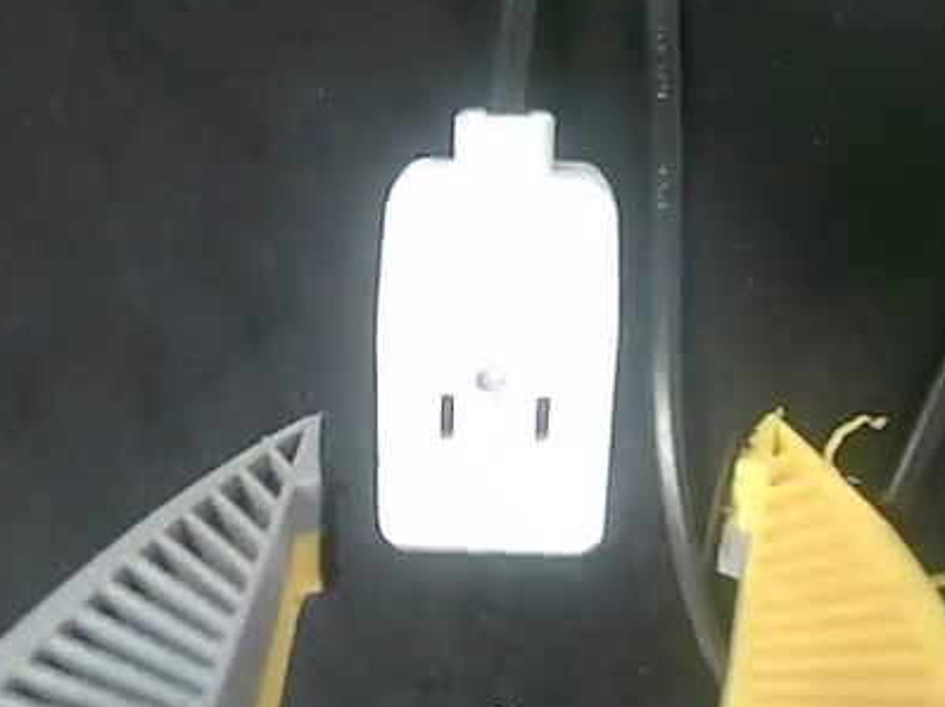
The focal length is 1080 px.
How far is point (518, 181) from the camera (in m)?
0.126
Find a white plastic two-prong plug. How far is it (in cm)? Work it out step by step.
Location: (502, 233)
Opposite edges: (488, 552), (506, 113)
Apparent size = √((506 - 488)² + (552 - 113)²) = 439 px
Real size ≈ 5.5 cm
Depth = focal length · real size / apparent size = 1080 · 5.5 / 439 = 13.5 cm
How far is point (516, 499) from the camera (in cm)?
13.4
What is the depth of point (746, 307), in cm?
13.7
